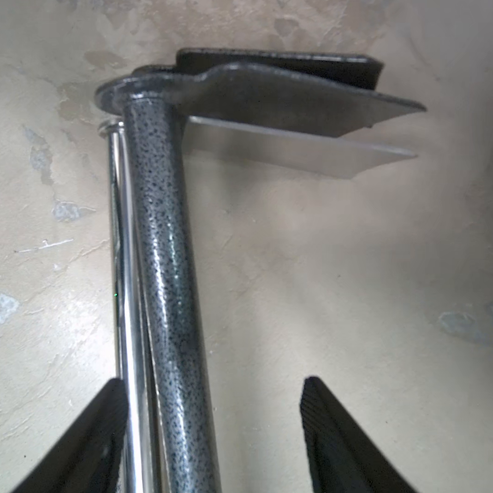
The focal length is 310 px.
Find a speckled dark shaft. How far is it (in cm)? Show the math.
Position in the image: (152, 120)
Edge pixels: (145, 303), (197, 297)
Span in pixels = sqrt((197 - 145)**2 + (303 - 297)**2) = 52 px
Actual span ~ 2.2 cm
Depth = focal length * actual span / span in pixels = 310 * 2.2 / 52 = 13.1 cm
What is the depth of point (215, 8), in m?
0.208
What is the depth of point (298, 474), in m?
0.183
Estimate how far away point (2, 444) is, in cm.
19.8
